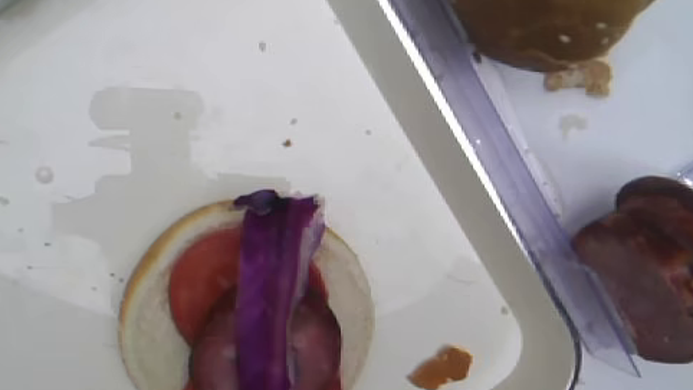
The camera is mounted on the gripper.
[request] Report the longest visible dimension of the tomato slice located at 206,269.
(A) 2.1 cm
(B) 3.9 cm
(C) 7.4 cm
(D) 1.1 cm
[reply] B
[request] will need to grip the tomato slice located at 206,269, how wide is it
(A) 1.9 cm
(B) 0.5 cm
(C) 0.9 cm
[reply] A
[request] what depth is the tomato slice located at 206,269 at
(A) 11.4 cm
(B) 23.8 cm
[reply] B
